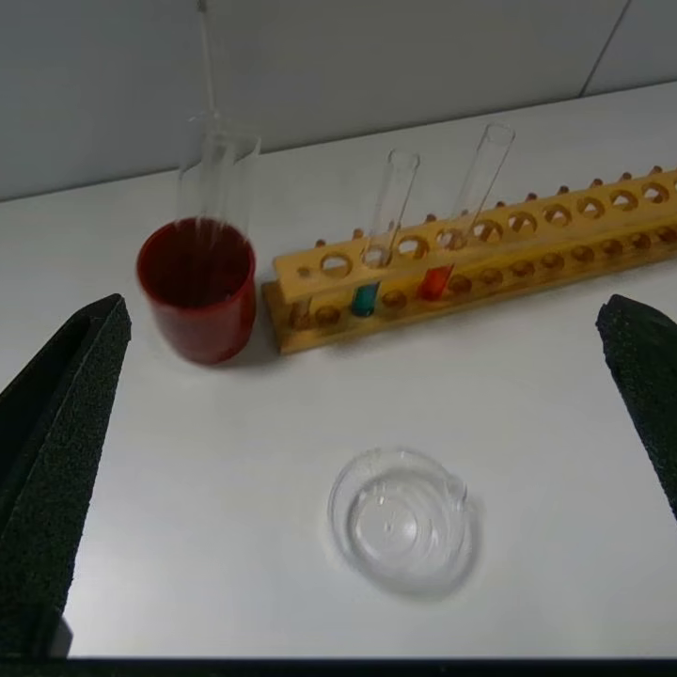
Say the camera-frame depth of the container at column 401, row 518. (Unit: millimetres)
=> Around 430 millimetres.
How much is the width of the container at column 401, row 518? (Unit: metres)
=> About 0.112 metres.
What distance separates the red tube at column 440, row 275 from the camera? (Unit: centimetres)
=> I'd estimate 48.1 centimetres.
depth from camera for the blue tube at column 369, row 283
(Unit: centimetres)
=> It's roughly 43.1 centimetres from the lens.
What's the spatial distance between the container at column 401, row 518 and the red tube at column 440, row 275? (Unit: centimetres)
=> About 18.8 centimetres, straight-line.
